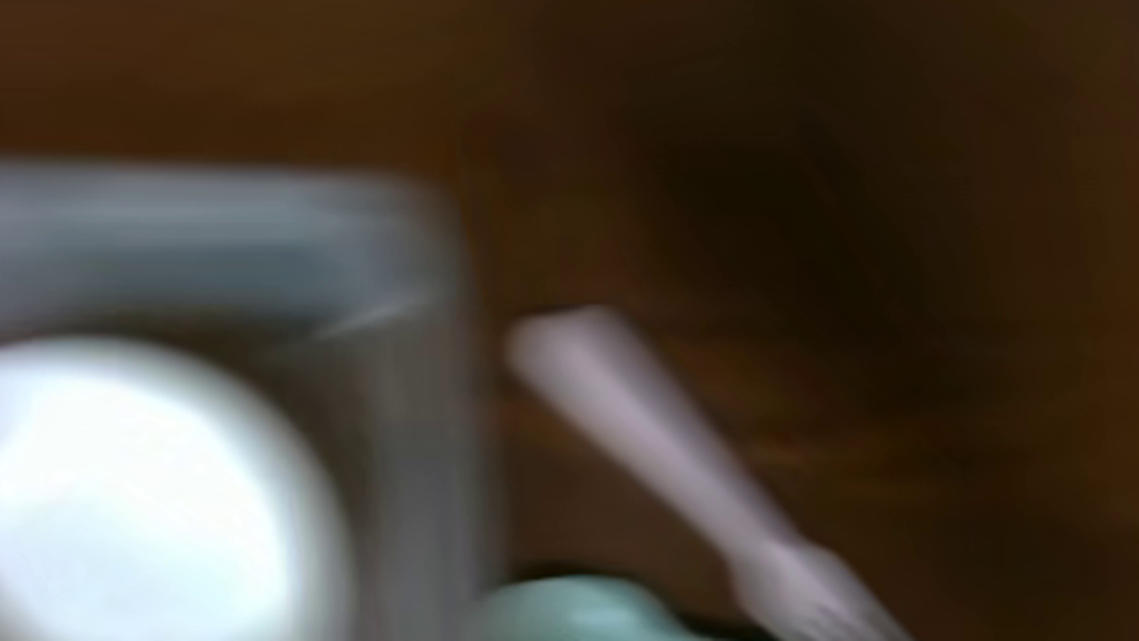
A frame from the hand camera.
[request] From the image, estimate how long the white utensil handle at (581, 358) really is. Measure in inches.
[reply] 4.3 inches
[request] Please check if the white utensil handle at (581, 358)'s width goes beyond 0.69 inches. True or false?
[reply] true
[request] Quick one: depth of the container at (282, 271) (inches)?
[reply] 10.4 inches
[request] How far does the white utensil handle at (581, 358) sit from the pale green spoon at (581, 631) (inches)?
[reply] 3.4 inches
